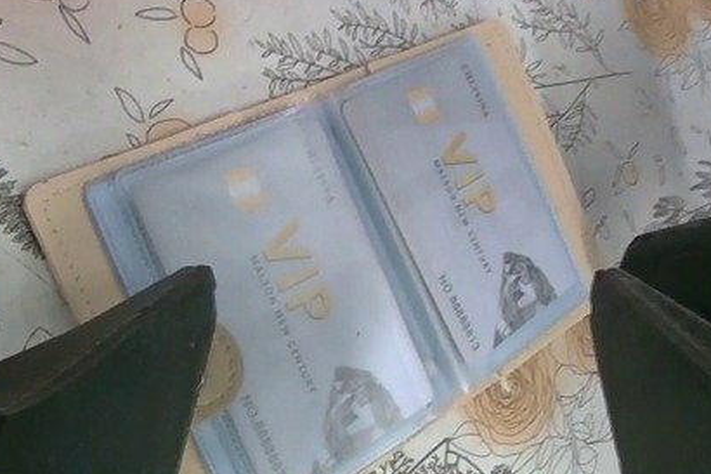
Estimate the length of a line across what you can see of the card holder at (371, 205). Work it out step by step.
Physical span ≈ 10.0 cm
Edges: (259, 106), (407, 438)
Span in the image = √((407 - 259)² + (438 - 106)²) = 363 px
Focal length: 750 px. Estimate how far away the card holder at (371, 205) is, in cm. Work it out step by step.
Distance from the camera = focal length × physical span / span in the image = 750 × 10.0 / 363 = 20.7 cm
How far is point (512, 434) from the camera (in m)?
0.237
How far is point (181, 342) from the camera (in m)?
0.132
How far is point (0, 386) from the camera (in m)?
0.087
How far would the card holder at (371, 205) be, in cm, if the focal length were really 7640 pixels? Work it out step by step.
Distance from the camera = focal length × physical span / span in the image = 7640 × 10.0 / 363 = 210.5 cm
